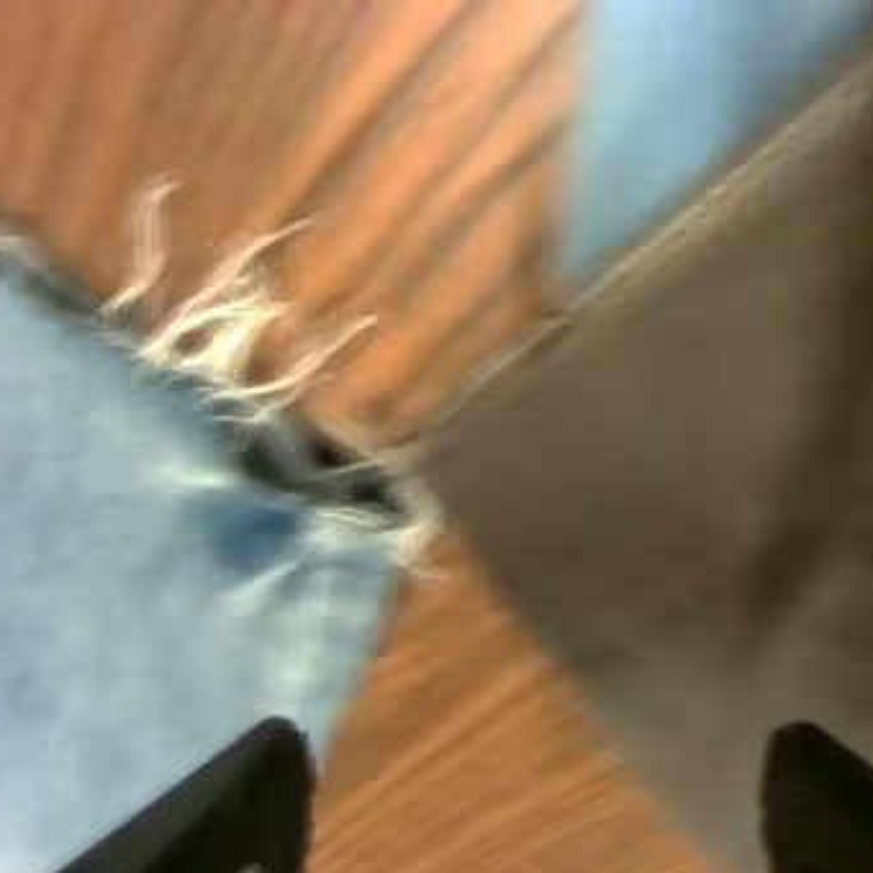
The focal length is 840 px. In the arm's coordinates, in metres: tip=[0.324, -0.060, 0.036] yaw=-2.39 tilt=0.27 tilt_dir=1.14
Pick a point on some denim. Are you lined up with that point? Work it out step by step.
Denim: pixel (55, 591)
Going straight down, the gripper lands at: (603, 548)
Error right in the image: about -0.118 m
Error up in the image: about -0.037 m
Image right, in the arm's axes = (cos(yaw), sin(yaw)) = (cos(-2.39), sin(-2.39)) = (-0.731, -0.683)
Image up, in the arm's axes = (-sin(yaw), cos(yaw)) = (0.683, -0.731)
Move = error right * image right + error up * image up = -0.118 * (-0.731, -0.683) + (-0.037) * (0.683, -0.731) = (0.061, 0.108) m
Goal = tip + move = (0.324, -0.060) + (0.061, 0.108) = (0.385, 0.048) m
Distance to move = sqrt(0.061^2 + 0.108^2) = 0.124 m
Lined up (within 0.02 m)? 0.124 >= 0.02, so no
